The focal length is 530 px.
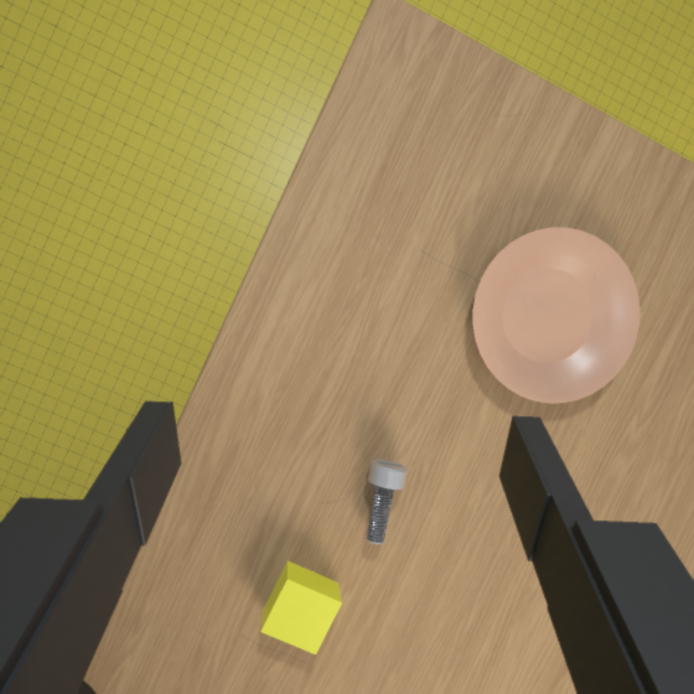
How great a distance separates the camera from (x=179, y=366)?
52.53 inches

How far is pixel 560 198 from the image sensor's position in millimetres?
456

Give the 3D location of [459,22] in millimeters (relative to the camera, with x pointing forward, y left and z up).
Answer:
(1356, -286, 826)

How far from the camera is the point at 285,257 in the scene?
1.424 ft

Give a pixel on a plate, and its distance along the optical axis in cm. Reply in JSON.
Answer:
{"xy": [555, 315], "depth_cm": 45.8}

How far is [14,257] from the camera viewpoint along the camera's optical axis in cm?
127.6

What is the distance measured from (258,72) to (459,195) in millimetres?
1070

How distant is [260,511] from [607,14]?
158.1cm

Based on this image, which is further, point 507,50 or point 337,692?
point 507,50

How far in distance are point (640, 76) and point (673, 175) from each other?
1.214m

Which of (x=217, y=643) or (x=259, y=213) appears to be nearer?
(x=217, y=643)

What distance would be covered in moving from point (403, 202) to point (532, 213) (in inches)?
4.42

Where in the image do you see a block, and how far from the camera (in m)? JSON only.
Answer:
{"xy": [301, 607], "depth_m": 0.421}

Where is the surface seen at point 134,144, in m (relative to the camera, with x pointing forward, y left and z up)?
(1.290, 0.515, 0.491)

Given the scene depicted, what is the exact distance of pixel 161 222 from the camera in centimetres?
130.8

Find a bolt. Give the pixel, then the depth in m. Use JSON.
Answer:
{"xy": [386, 482], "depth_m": 0.424}

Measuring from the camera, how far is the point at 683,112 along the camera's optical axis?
56.56 inches

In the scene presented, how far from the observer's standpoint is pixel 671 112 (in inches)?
56.41

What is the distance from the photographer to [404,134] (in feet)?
1.438

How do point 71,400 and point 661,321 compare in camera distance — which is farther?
point 71,400
